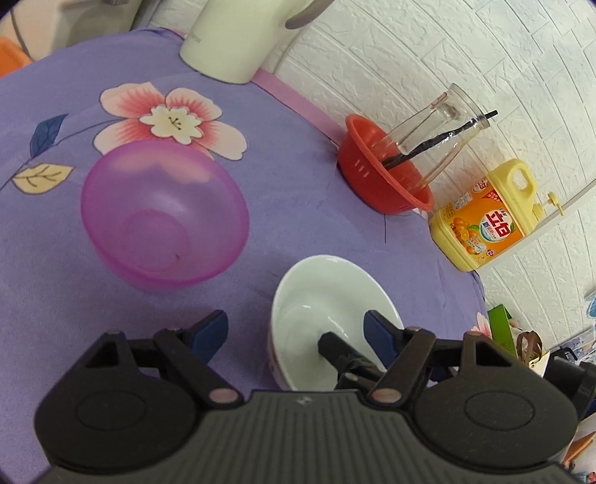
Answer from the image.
Is pixel (137, 190) nearer to the camera than pixel (465, 242), or the other way round?
Pixel (137, 190).
Taking pixel (409, 61) as the closer one, how much farther is pixel (315, 91)? Measure in cm. Round it.
~7 cm.
please estimate depth for pixel (145, 255)
Measure in cm. Round it.
~15 cm.
What is the distance between the camera and pixel (511, 166)? Measure in cm. Round it.
~37 cm.
Say the depth of pixel (141, 245). Measure in cm. Round it.
~15 cm.
